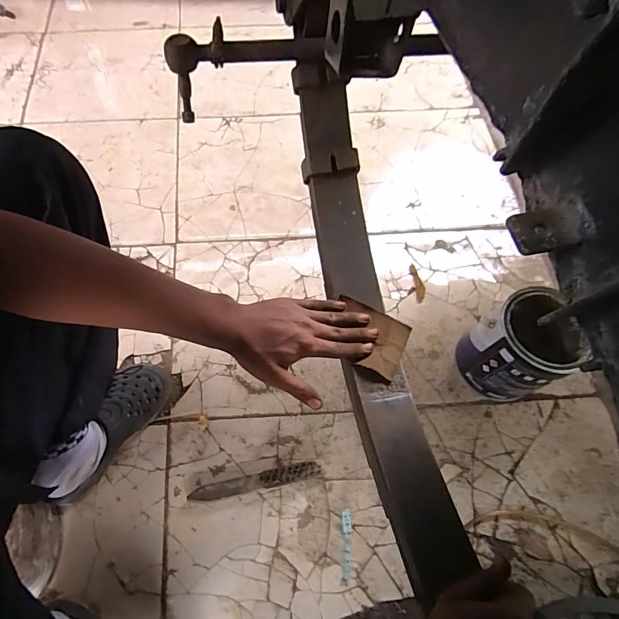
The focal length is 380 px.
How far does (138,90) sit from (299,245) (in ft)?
2.081

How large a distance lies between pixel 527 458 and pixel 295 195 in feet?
2.297

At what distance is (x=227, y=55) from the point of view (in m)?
0.510

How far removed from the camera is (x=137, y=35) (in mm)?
1123

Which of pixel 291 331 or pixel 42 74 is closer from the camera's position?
pixel 291 331

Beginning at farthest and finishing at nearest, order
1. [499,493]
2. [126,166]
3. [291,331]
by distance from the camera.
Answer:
1. [126,166]
2. [499,493]
3. [291,331]

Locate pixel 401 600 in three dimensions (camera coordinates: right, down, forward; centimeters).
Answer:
(14.0, 44.9, 55.8)

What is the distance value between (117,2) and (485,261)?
1265 millimetres

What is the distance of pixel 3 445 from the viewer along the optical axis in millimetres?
340

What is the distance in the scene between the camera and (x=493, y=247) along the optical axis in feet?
2.953

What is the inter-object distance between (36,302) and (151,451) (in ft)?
1.262

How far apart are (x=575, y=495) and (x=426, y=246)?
0.531 metres

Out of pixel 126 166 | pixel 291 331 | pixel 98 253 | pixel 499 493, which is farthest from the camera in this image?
pixel 126 166

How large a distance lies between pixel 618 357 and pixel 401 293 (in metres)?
0.666

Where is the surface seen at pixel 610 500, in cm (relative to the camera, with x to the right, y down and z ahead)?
(48.0, 31.3, 65.3)

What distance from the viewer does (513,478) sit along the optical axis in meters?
0.659

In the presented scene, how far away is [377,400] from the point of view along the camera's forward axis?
17.95 inches

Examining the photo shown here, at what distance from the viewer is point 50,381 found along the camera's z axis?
15.68 inches

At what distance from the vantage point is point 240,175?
3.055 feet

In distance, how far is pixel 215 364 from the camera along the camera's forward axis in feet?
2.310

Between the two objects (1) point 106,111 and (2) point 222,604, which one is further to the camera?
(1) point 106,111

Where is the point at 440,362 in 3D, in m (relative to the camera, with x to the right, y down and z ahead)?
(0.242, 0.107, 0.757)

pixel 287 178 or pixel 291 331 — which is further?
pixel 287 178
